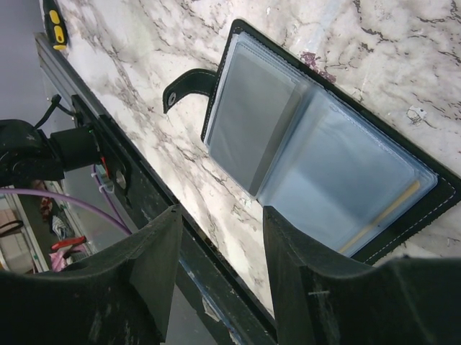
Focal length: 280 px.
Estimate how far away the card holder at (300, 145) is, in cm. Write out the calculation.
Physical size ≈ 16.7 cm
Opposite edges: (207, 79), (416, 231)
Size in the image = √((416 − 207)² + (231 − 79)²) = 258 px
Distance = focal length × physical size / size in the image = 280 × 16.7 / 258 = 18.1 cm
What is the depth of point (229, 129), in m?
0.20
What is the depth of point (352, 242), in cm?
15.9
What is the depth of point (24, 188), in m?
0.40
